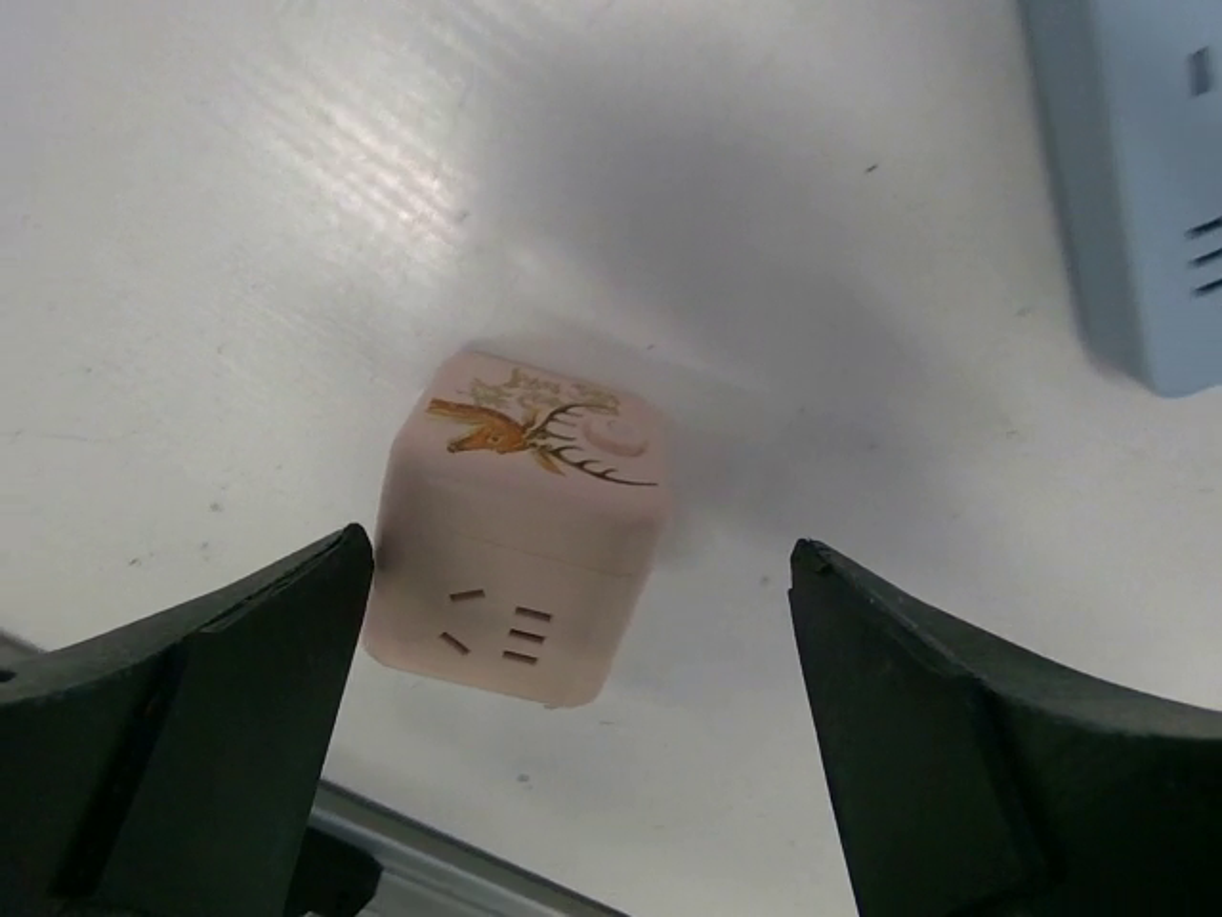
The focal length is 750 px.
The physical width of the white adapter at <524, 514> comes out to 57 millimeters.
